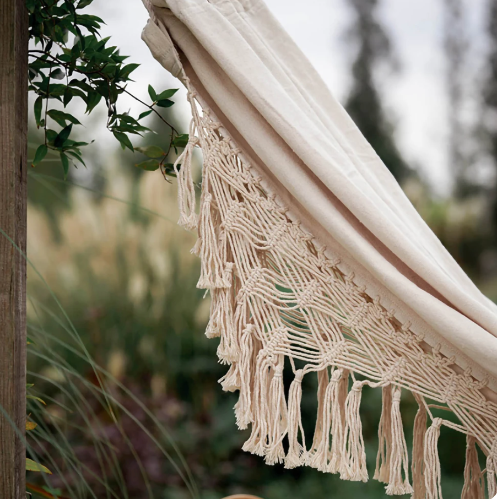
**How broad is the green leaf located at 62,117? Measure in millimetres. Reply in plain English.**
To grasp the green leaf located at 62,117, the gripper must open about 15 mm.

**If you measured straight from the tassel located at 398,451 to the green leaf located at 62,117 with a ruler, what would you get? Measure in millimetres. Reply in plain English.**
The segment joining the tassel located at 398,451 and the green leaf located at 62,117 has a length of 505 mm.

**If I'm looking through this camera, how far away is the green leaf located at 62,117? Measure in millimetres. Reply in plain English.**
The z-distance from the camera to the green leaf located at 62,117 is 805 mm.

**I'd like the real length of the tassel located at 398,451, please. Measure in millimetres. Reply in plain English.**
A ruler laid along the tassel located at 398,451 would read about 108 mm.

